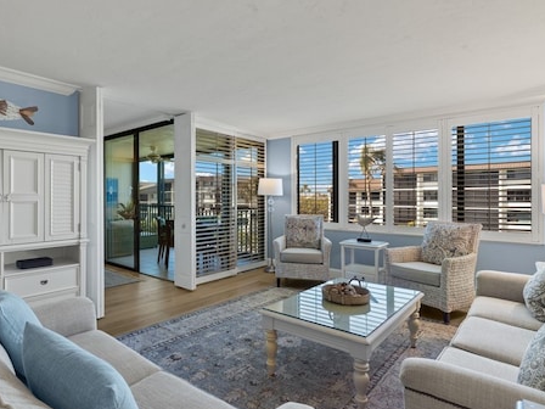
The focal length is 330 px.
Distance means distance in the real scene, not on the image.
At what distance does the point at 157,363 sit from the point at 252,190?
3.65 metres

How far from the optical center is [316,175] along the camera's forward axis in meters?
5.48

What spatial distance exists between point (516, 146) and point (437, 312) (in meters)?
2.08

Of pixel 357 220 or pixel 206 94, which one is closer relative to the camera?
pixel 206 94

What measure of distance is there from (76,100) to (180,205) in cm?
184

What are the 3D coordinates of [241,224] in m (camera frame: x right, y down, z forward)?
(-0.55, 0.33, 5.45)

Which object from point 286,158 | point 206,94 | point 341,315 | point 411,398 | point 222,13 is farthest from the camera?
point 286,158

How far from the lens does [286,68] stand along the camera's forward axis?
2.88 m

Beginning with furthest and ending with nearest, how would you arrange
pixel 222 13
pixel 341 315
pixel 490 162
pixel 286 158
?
1. pixel 286 158
2. pixel 490 162
3. pixel 341 315
4. pixel 222 13

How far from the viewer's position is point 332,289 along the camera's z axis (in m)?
2.60

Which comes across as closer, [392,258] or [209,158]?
[392,258]

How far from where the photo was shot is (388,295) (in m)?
2.83

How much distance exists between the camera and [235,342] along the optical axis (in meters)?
2.74

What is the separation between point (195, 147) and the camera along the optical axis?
172 inches

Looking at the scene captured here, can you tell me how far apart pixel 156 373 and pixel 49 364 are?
799 millimetres

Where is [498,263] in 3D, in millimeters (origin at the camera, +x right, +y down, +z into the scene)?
(2581, 682, 4233)

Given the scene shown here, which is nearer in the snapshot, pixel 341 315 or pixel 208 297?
pixel 341 315

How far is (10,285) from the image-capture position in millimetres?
2410

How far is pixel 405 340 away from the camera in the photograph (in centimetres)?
296

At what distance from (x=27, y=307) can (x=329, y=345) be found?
1.66m

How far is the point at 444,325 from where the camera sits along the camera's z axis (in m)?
3.39

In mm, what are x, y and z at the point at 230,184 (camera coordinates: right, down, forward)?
(-697, -323, 5132)

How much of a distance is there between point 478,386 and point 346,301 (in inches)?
46.8
